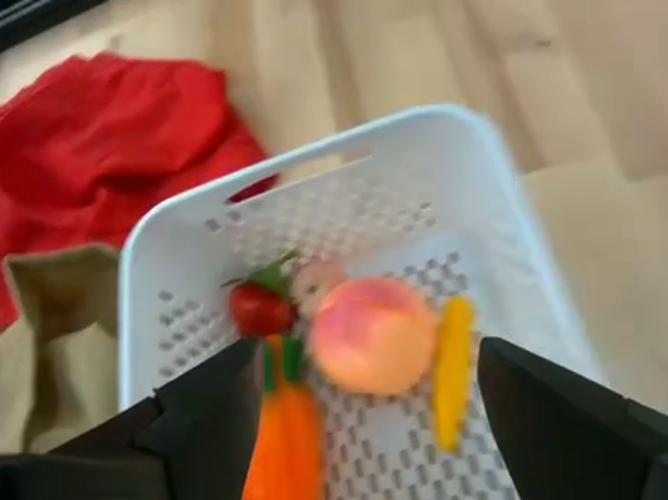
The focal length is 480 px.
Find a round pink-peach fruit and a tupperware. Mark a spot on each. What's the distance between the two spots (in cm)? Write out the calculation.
Round pink-peach fruit: pixel (371, 334), depth ~ 19.4 cm
Tupperware: pixel (179, 244), depth ~ 20.6 cm
Offset in the image plane ~ 8.9 cm
Depth offset = 20.6 - 19.4 = 1.2 cm
Straight-line distance = sqrt(offset in the image plane**2 + depth offset**2) = sqrt(8.9**2 + 1.2**2) = 9.0 cm
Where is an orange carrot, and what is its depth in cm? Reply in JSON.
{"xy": [281, 456], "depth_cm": 19.7}
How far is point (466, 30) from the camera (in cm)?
29.0
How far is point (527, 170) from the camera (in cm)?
25.0
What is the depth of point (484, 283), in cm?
22.4
